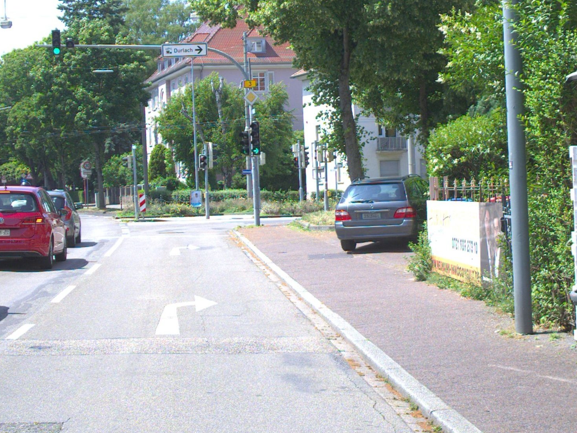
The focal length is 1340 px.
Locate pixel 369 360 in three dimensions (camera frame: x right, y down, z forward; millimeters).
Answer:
(727, 1287, 12116)

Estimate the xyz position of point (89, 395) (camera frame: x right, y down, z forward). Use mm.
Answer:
(-1466, 1315, 9881)

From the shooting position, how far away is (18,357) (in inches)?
477

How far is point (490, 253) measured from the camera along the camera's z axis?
52.4 feet

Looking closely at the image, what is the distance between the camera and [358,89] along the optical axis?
127 feet

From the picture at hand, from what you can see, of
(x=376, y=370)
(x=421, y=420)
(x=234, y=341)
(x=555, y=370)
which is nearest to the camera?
(x=421, y=420)

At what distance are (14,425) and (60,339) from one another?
492 centimetres

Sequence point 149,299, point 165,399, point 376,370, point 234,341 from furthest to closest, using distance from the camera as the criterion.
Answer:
point 149,299
point 234,341
point 376,370
point 165,399

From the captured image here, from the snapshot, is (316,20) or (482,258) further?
(316,20)

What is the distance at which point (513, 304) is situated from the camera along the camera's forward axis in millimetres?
13703

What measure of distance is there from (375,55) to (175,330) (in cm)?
2346

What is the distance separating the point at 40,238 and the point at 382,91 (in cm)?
2184

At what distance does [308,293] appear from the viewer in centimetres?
1902

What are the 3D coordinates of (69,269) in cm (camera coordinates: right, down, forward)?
(-418, 101, 2559)

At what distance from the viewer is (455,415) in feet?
29.0

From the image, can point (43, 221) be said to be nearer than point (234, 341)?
No

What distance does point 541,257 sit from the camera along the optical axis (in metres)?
12.5

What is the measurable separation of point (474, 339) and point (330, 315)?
3.51 metres

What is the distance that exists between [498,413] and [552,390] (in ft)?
2.24

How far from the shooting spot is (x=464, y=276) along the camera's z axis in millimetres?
16999

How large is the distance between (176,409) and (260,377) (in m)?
1.65

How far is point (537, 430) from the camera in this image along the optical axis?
8186 mm

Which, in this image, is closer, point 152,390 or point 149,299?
point 152,390
